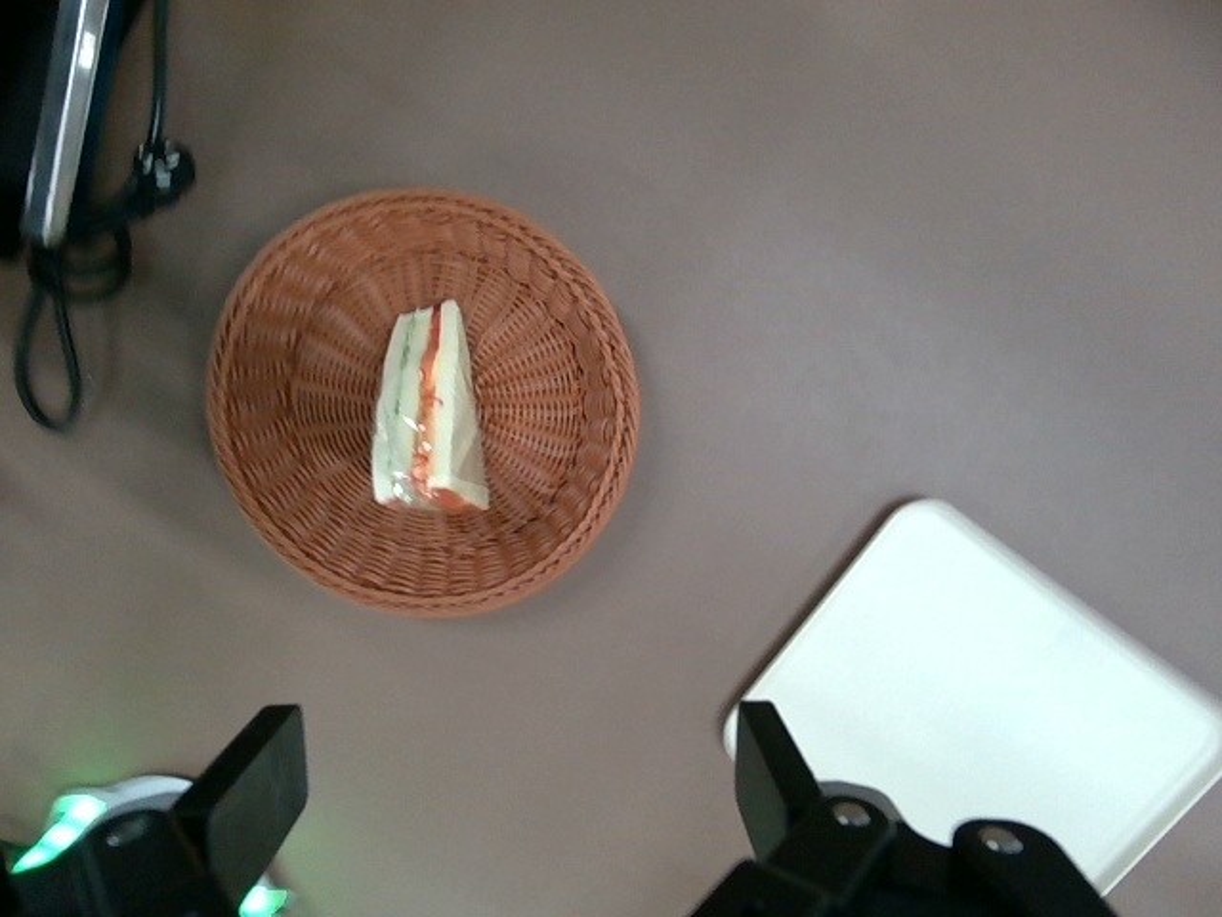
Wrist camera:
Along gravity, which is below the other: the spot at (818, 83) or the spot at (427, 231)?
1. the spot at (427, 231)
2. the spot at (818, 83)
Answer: 2
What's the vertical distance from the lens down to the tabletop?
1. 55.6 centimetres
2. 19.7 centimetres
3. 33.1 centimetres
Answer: 1
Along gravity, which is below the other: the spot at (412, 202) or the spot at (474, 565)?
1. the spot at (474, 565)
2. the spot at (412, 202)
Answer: 1
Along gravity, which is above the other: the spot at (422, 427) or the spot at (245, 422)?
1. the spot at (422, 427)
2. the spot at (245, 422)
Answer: 1
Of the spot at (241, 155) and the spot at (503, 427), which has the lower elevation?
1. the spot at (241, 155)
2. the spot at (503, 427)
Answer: 1
